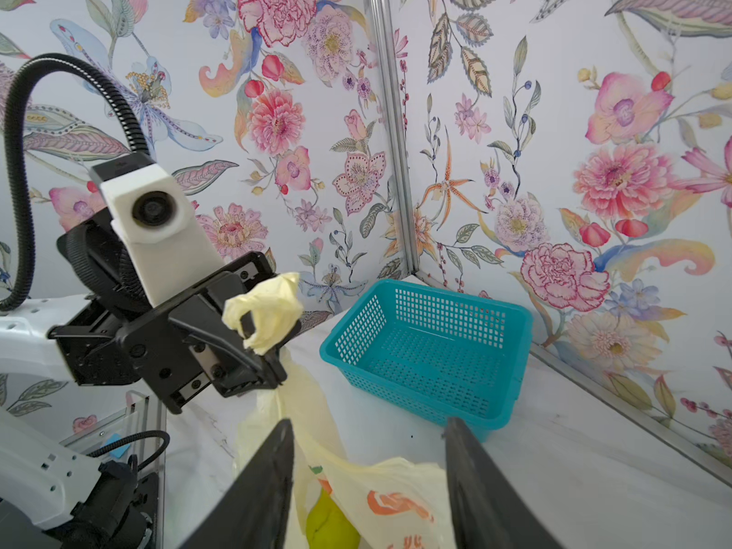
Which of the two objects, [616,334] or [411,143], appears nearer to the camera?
[616,334]

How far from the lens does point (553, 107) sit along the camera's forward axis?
0.47 meters

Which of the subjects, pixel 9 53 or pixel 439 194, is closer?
pixel 9 53

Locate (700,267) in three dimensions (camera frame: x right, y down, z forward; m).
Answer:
(0.439, -0.008, 0.398)

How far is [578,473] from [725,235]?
350 millimetres

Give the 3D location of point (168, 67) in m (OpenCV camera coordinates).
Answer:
(-0.363, -0.356, 0.554)

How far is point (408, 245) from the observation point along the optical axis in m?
0.96

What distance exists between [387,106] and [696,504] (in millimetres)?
861

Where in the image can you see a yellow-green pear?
(329, 524)

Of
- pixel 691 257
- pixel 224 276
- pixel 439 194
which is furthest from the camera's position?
pixel 439 194

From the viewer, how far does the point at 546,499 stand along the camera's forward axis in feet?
1.45

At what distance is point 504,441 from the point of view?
20.14 inches

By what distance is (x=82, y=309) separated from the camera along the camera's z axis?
25.5cm

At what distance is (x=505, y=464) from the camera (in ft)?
1.59

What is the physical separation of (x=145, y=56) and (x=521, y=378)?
2.666 feet

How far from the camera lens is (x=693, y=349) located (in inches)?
17.30

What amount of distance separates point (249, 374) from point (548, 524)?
46.7cm

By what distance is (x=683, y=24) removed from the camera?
324 millimetres
